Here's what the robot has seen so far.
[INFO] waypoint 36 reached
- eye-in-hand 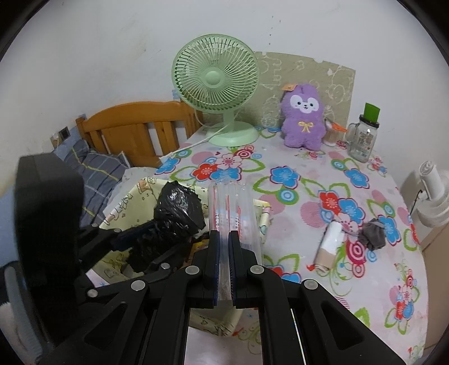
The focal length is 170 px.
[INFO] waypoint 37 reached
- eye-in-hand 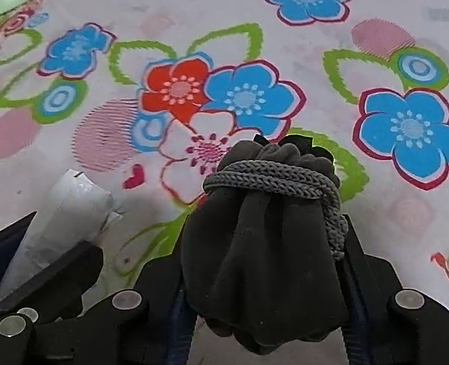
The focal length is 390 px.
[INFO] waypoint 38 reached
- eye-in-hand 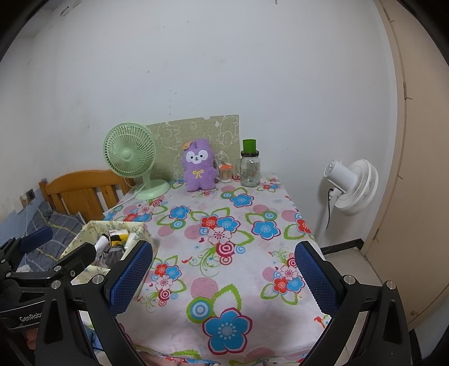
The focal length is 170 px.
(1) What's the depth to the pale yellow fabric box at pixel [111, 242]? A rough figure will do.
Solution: approximately 0.33 m
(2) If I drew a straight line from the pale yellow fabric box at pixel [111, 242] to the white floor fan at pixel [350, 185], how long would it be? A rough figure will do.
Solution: approximately 0.91 m
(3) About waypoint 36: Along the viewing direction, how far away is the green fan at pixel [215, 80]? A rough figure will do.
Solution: approximately 0.34 m
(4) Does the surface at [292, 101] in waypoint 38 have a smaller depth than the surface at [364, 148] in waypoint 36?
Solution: no
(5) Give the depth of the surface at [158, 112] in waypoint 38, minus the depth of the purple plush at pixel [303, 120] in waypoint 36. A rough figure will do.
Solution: 0.26 m
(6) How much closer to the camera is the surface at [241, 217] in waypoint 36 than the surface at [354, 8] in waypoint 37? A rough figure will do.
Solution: 0.17 m
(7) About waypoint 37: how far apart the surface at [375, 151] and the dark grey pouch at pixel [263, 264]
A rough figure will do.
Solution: approximately 0.16 m
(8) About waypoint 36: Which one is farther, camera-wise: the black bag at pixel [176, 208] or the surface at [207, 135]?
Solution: the surface at [207, 135]
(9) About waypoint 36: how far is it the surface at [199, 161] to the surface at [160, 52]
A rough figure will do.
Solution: approximately 0.51 m
